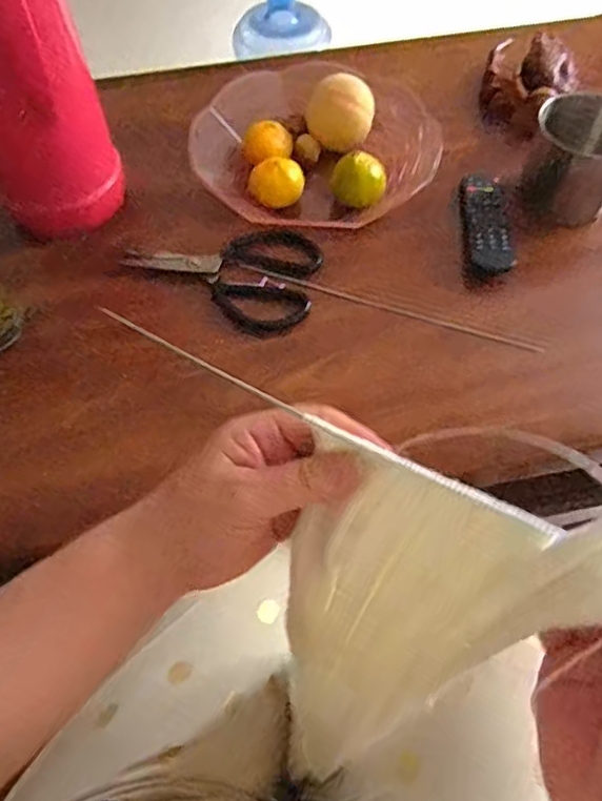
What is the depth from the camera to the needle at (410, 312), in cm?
62.8
